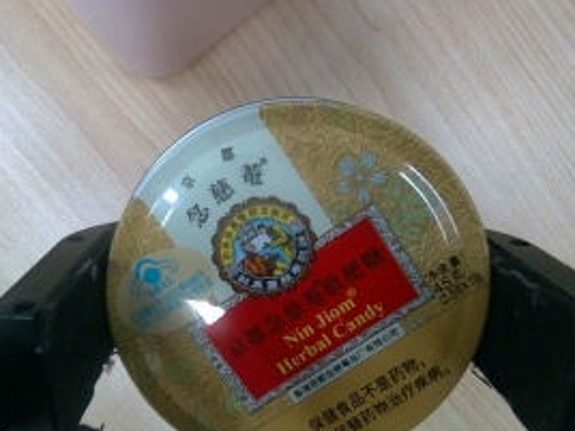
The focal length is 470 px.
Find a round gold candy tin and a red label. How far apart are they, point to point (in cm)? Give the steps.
Round gold candy tin: pixel (297, 281), depth ~ 7.8 cm
Red label: pixel (275, 335), depth ~ 8.0 cm
Gap in the image plane ~ 1.0 cm
Depth gap = 8.0 - 7.8 = 0.2 cm
Distance = sqrt(gap in the image plane**2 + depth gap**2) = sqrt(1.0**2 + 0.2**2) = 1.0 cm
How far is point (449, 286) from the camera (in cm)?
8.0
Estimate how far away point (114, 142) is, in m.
0.221
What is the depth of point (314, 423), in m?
0.082
